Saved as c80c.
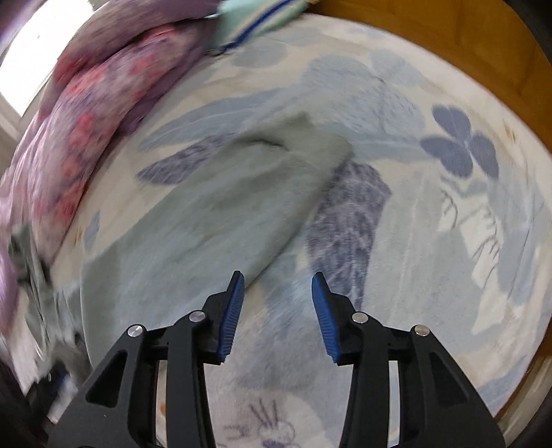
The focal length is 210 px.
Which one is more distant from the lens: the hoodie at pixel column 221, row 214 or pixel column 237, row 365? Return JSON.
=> {"value": "hoodie at pixel column 221, row 214"}
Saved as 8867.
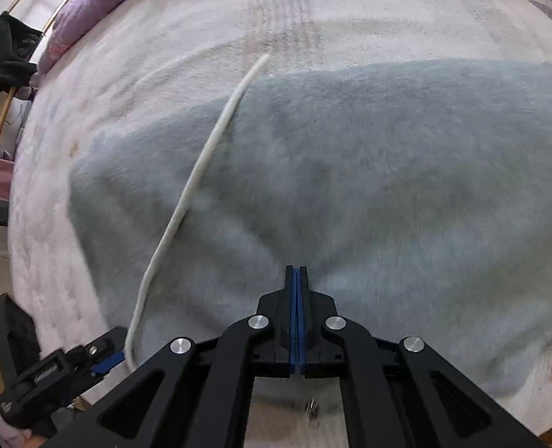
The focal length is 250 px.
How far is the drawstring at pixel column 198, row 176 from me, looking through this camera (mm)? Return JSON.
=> {"value_mm": 145}
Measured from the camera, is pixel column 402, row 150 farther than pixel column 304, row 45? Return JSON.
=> {"value": false}
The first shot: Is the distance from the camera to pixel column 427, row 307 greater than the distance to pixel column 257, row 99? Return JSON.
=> {"value": false}
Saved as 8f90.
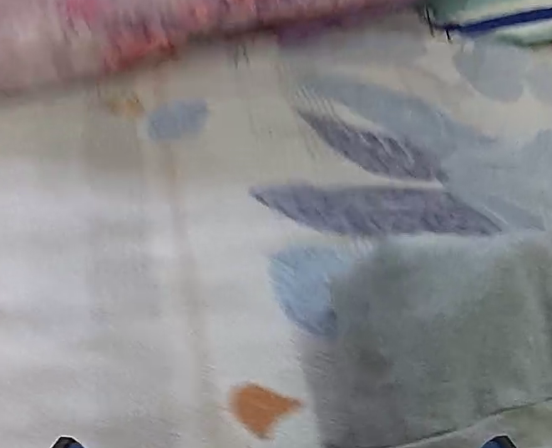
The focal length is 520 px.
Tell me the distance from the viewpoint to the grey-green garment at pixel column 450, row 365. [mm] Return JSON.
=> {"value_mm": 280}
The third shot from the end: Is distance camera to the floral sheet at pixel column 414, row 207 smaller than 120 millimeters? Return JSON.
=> {"value": false}
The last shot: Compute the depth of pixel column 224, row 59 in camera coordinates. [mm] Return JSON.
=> {"value_mm": 586}
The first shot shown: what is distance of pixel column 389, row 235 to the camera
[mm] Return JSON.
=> {"value_mm": 181}
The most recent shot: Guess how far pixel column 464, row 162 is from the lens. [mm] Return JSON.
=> {"value_mm": 542}
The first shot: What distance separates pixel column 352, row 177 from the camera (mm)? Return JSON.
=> {"value_mm": 199}
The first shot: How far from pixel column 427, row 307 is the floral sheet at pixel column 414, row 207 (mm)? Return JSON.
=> {"value_mm": 101}
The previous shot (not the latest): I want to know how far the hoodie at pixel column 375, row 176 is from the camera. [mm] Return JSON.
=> {"value_mm": 121}
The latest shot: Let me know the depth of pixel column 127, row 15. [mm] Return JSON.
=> {"value_mm": 494}
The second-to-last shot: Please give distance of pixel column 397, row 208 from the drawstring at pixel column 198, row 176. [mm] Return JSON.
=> {"value_mm": 117}
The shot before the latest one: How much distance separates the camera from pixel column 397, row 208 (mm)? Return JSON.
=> {"value_mm": 117}
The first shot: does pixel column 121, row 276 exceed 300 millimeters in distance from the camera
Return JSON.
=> {"value": false}
